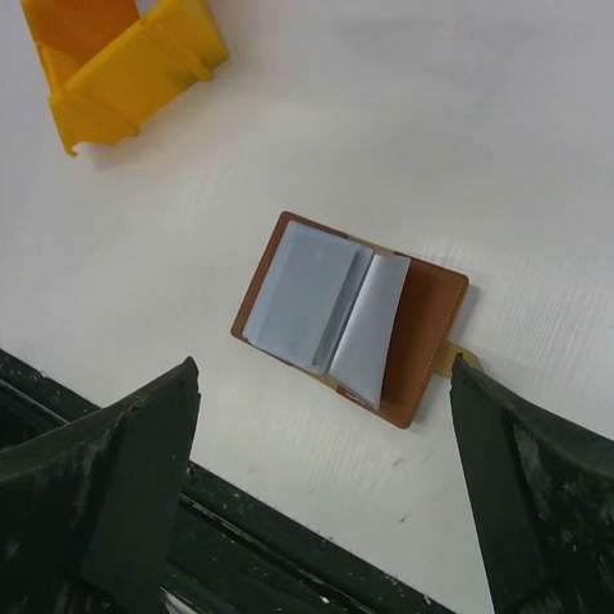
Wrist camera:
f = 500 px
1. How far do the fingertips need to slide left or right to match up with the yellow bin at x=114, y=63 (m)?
The sideways correction needed to align the end effector with the yellow bin at x=114, y=63 is 0.170 m to the left.
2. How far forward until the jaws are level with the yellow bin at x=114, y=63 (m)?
To be level with the yellow bin at x=114, y=63, the gripper must still advance 0.315 m.
